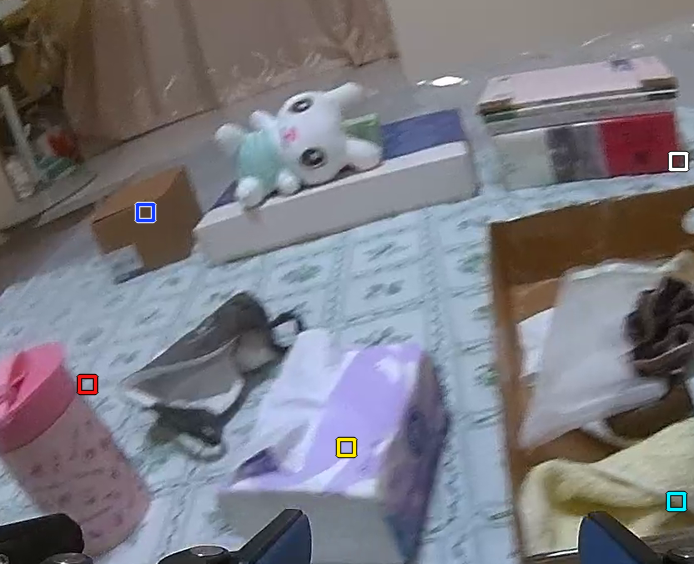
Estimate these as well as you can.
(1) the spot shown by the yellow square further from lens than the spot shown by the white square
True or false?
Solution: false
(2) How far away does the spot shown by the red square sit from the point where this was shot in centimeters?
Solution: 64.4
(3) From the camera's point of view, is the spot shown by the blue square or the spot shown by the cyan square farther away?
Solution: spot shown by the blue square
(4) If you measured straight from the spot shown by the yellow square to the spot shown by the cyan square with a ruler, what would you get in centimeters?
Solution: 17.0
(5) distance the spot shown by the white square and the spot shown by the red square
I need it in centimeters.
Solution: 71.7
